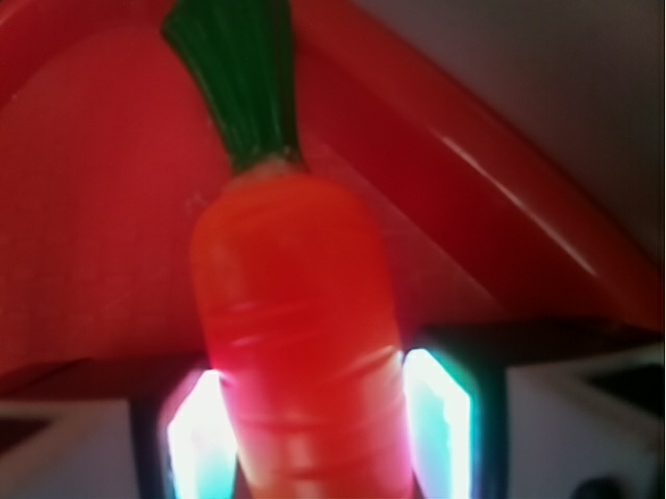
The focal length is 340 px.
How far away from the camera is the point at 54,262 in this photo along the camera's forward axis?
80 mm

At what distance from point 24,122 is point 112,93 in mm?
26

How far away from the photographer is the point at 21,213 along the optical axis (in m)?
0.081

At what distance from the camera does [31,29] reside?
7.9 cm

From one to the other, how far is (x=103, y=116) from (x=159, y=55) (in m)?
0.021

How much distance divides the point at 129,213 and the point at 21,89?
5.0 centimetres

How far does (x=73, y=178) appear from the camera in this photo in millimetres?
82

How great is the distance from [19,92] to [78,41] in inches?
0.85

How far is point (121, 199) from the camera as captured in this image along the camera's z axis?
81mm

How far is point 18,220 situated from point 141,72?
49mm

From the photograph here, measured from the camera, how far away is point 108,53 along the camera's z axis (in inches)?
3.30

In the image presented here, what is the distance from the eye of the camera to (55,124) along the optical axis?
83mm

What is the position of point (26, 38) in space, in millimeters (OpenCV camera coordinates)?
(-76, -57, 79)

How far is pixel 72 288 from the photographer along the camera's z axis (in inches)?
3.15

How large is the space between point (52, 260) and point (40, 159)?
0.087ft

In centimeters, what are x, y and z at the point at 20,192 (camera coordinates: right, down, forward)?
(-7.6, -1.6, 8.2)

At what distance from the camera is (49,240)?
8.1 cm

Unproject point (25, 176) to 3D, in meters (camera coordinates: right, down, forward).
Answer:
(-0.075, -0.020, 0.082)
